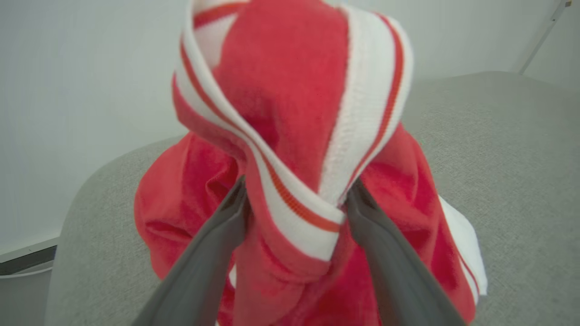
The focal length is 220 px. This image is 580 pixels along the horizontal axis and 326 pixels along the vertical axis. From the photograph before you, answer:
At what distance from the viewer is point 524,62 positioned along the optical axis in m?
0.75

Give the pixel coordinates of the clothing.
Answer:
(290,91)

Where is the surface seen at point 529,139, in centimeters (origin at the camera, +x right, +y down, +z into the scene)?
(29.8, -2.7, 26.5)

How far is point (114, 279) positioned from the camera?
149mm

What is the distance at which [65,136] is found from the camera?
36.7 centimetres

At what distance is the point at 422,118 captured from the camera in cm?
30.1

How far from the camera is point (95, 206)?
0.20 m

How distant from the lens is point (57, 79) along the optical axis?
310mm

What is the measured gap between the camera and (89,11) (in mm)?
278

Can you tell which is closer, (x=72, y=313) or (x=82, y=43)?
(x=72, y=313)

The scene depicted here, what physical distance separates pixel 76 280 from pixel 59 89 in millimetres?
324

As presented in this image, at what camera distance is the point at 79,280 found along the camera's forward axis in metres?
0.15

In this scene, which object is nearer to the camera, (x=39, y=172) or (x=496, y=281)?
(x=496, y=281)

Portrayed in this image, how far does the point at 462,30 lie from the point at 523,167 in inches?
19.47

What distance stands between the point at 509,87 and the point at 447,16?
0.736 ft

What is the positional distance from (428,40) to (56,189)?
85.6 cm

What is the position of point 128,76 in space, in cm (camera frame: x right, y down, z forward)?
(-26.1, -13.8, 35.5)

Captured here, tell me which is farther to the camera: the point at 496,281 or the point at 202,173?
the point at 496,281
